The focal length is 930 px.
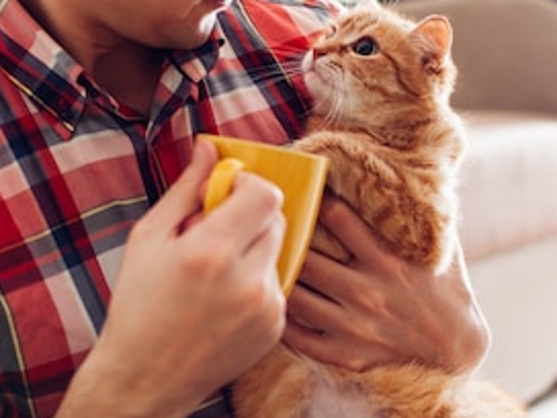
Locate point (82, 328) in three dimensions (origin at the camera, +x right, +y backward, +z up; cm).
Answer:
(-16, -76, -10)

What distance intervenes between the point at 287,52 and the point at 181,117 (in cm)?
24

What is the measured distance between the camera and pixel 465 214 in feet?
5.83

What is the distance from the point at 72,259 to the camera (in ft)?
2.54

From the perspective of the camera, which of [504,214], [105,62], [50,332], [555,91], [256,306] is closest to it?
[256,306]

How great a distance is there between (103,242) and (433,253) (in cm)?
37

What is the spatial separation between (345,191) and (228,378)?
0.40 meters

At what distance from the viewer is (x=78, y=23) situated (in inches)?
33.4

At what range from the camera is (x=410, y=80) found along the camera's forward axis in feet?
4.09

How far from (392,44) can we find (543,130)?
0.91m

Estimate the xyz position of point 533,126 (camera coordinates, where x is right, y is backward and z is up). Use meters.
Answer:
(0.56, -2.05, 0.18)

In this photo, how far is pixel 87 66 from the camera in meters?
0.87

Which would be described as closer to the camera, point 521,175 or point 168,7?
point 168,7

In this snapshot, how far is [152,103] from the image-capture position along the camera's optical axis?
0.87m

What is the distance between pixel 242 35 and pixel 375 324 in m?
0.34

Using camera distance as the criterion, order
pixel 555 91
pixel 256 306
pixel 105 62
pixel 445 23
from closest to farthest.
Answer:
pixel 256 306 < pixel 105 62 < pixel 445 23 < pixel 555 91

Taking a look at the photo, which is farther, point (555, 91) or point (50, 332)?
point (555, 91)

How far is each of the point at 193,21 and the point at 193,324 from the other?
1.04ft

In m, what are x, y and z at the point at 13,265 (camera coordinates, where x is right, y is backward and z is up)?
(-0.21, -0.75, -0.04)

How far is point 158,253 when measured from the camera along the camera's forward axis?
2.00 feet

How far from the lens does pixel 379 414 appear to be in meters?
0.92

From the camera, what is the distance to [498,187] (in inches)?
73.1
